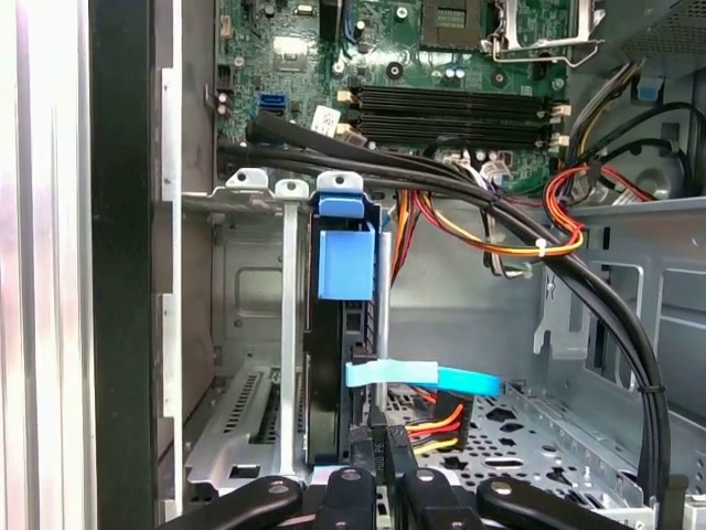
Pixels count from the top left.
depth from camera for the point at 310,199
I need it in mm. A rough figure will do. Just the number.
165
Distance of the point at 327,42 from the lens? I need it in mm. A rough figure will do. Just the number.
293
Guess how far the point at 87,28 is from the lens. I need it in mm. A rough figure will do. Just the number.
137
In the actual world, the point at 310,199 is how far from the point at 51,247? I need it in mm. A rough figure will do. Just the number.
244
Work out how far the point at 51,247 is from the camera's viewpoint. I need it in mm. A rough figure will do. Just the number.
306
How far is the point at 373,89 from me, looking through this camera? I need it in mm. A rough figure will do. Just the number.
293
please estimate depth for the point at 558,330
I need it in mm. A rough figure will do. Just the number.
280
